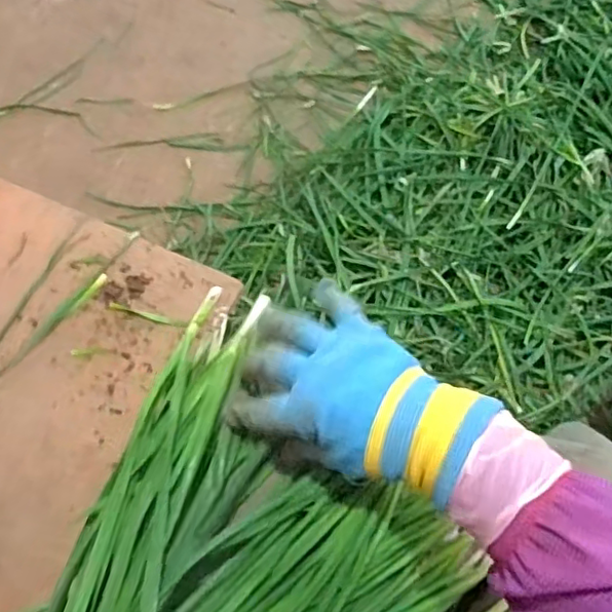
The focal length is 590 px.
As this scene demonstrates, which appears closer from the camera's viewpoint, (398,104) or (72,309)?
(72,309)

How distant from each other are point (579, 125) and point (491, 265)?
0.289m

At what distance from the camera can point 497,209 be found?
2.983ft

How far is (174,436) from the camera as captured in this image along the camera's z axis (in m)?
0.404

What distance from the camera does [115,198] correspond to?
3.431ft

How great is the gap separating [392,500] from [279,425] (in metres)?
0.101

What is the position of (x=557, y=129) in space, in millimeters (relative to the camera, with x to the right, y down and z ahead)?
(406, -285, 907)

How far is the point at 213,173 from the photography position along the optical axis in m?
1.060

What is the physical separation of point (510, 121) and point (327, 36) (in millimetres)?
436

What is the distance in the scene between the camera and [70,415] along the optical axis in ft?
1.818

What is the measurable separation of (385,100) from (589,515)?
0.863m

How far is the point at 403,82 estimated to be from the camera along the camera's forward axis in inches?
41.28

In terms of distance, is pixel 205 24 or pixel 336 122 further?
pixel 205 24

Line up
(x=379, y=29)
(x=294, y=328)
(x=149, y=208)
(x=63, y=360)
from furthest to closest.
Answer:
(x=379, y=29) → (x=149, y=208) → (x=63, y=360) → (x=294, y=328)

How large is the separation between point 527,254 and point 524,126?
0.713ft

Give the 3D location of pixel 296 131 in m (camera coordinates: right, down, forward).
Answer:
(-0.016, -0.319, 1.069)

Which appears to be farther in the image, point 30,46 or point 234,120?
point 30,46

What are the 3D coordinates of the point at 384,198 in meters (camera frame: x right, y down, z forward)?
(0.127, -0.172, 0.929)

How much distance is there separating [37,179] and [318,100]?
1.682 ft

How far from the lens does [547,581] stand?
0.274m

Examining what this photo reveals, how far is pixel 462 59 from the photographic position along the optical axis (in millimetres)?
1075

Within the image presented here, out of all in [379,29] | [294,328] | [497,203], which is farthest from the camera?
[379,29]

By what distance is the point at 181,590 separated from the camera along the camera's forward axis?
1.213 ft
